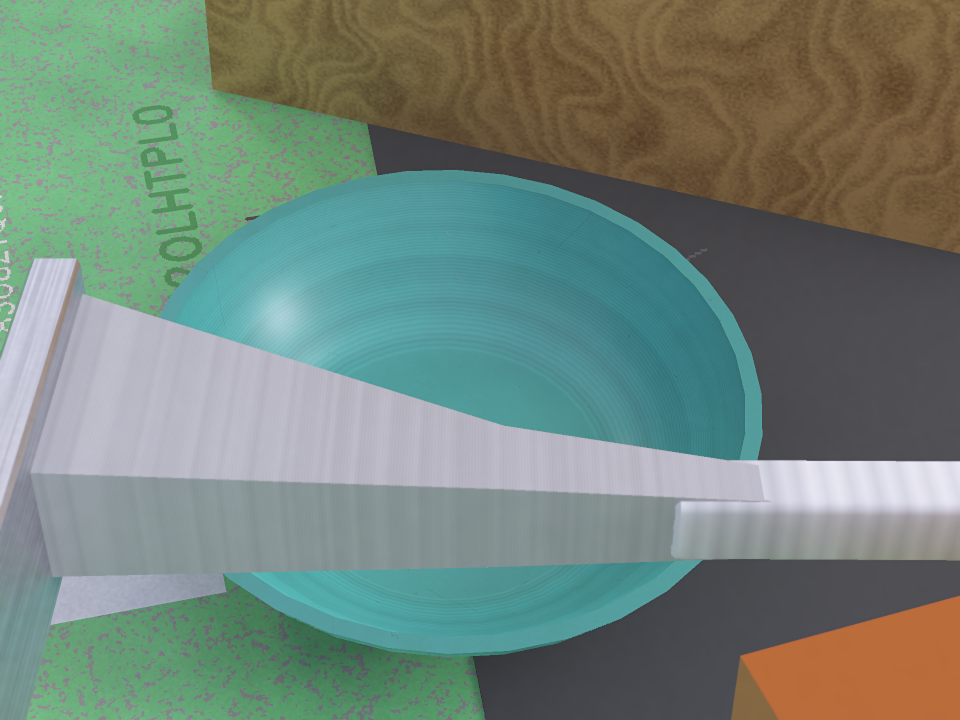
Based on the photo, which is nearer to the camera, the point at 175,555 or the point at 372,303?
the point at 175,555

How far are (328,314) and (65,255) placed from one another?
6.2 cm

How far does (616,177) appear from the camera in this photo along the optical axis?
0.392 m

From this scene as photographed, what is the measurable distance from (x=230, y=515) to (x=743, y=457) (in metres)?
0.135

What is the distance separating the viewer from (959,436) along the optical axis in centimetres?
34.8

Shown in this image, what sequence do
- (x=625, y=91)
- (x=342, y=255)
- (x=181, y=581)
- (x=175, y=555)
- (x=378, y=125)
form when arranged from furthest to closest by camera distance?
(x=378, y=125) → (x=625, y=91) → (x=342, y=255) → (x=181, y=581) → (x=175, y=555)

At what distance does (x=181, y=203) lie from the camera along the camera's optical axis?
0.381m

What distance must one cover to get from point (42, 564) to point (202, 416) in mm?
24

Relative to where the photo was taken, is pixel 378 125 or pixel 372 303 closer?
pixel 372 303

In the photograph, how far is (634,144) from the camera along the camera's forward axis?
1.258 feet

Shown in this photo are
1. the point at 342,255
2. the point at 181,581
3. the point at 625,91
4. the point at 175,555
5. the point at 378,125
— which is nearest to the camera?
the point at 175,555

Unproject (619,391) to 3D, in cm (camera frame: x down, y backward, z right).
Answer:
(0.6, -34.1, 2.7)

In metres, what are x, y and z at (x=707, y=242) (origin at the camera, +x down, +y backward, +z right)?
(-0.025, -0.380, 0.049)

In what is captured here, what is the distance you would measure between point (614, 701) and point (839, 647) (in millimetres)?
143

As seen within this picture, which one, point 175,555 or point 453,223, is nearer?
point 175,555

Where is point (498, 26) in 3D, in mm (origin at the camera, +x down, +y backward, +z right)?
(-69, -369, 4)

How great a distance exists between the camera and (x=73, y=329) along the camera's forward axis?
207 millimetres

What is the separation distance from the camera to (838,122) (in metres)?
0.364

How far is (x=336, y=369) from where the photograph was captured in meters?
0.345

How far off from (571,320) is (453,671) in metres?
0.077

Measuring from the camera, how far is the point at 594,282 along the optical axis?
0.347 m

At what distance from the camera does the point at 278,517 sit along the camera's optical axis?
0.631 feet

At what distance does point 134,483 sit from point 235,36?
0.219 metres
